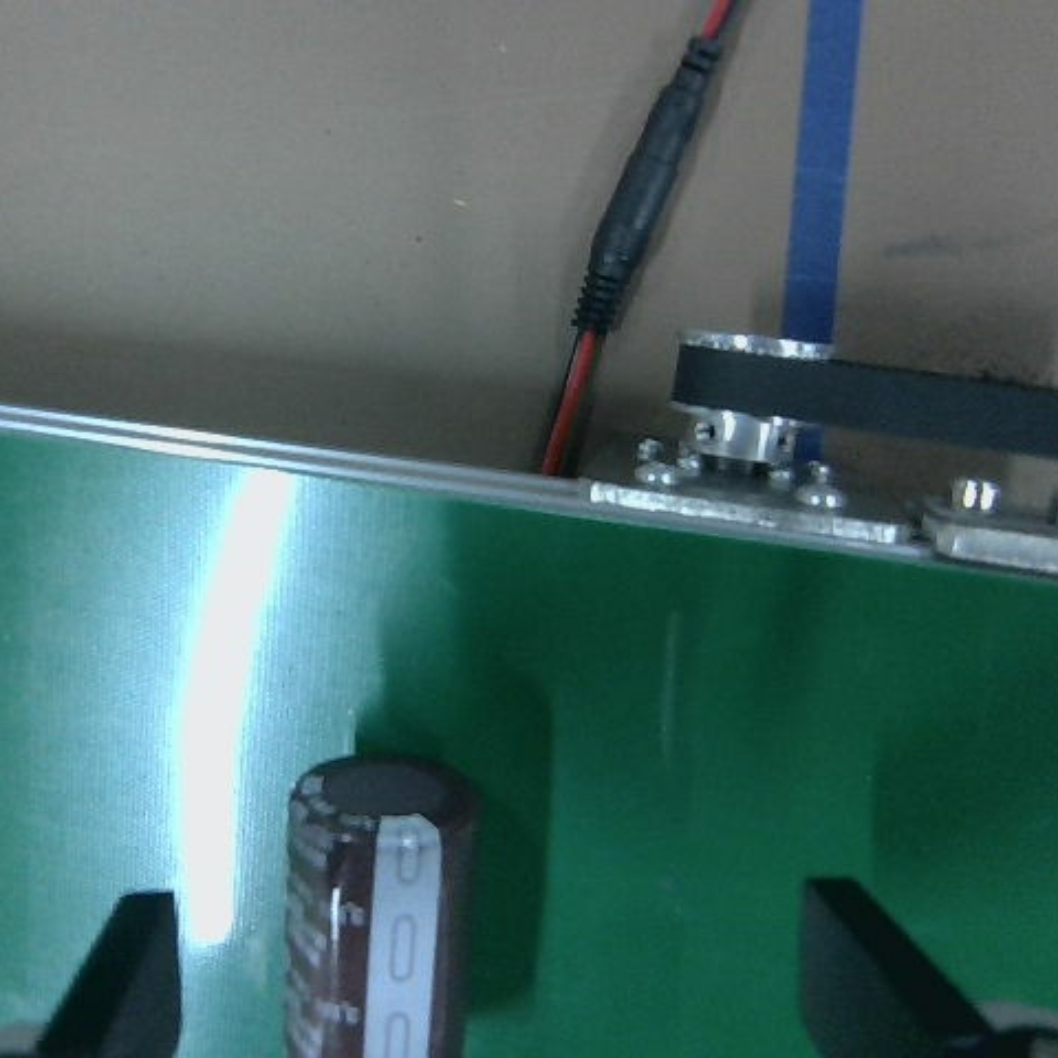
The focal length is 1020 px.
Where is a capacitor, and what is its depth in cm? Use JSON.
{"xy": [380, 825], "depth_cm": 15.0}
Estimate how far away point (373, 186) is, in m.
0.225
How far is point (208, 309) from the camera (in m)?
0.239
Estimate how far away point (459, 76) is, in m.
0.216
